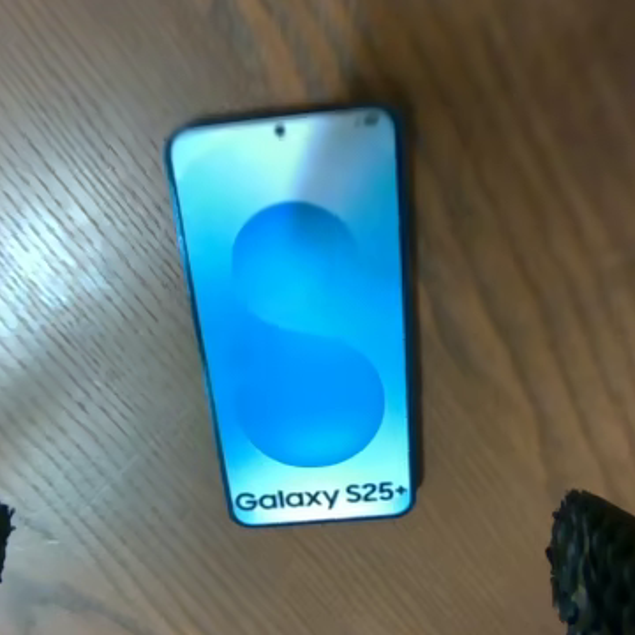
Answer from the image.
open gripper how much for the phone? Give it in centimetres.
about 7.4 centimeters

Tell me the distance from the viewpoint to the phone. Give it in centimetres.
about 18.4 centimeters

